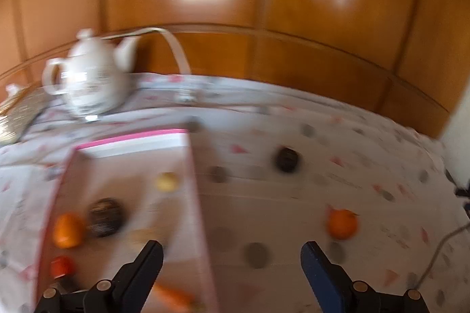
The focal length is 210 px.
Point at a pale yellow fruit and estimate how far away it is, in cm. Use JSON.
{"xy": [167, 181], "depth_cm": 23.6}
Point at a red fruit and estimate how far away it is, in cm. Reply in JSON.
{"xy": [62, 266], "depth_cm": 14.7}
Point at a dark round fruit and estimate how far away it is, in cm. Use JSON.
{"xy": [106, 217], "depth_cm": 19.1}
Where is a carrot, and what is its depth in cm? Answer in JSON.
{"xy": [174, 297], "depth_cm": 16.0}
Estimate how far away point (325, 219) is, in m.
0.25
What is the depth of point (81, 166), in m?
0.26
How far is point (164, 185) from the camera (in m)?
0.24
